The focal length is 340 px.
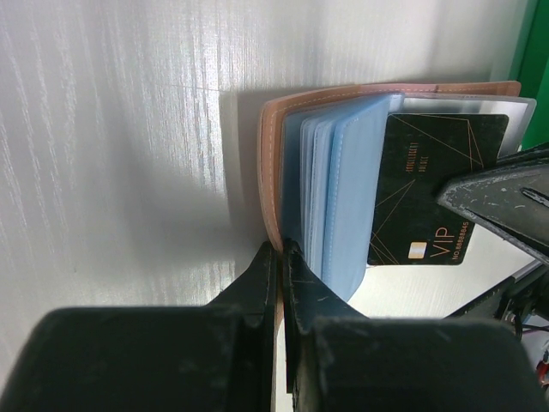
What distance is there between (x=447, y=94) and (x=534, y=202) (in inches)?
2.57

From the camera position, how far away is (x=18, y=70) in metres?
0.079

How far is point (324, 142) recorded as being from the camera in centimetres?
11.0

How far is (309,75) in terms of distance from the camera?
125 mm

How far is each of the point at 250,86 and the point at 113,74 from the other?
4.3 centimetres

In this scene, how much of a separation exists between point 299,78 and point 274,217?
52mm

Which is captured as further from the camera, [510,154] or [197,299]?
[510,154]

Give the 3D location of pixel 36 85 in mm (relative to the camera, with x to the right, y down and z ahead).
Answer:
(-60, -30, 82)

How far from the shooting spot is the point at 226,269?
0.463 feet

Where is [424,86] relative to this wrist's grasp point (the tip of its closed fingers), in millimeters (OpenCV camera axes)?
(66, -75, 5)

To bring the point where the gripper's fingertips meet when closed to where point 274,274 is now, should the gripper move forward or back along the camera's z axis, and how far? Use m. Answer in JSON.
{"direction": "back", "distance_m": 0.045}

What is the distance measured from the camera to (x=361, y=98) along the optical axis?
0.453 feet

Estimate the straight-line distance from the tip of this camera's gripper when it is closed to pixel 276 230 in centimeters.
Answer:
2.4

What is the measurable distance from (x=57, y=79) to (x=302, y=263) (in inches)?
3.44

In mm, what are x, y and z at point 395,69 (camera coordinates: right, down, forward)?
(53, -61, 149)

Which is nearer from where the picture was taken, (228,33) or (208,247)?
(228,33)

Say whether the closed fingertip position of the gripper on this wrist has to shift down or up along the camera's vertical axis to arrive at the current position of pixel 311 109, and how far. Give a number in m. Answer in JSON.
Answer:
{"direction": "up", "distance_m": 0.055}

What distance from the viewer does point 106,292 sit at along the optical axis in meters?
0.115

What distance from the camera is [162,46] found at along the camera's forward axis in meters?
0.094

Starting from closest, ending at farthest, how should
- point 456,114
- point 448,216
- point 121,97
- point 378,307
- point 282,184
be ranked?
point 121,97, point 282,184, point 456,114, point 448,216, point 378,307

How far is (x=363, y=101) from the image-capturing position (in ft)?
0.440

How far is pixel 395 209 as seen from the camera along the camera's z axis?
0.168m

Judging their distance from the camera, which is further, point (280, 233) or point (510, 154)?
point (510, 154)

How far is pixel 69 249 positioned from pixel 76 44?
0.193 ft

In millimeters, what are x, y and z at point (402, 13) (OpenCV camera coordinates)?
(52, -81, 138)

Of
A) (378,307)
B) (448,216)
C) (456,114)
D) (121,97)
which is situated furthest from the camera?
(378,307)

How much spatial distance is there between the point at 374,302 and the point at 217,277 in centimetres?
13.0
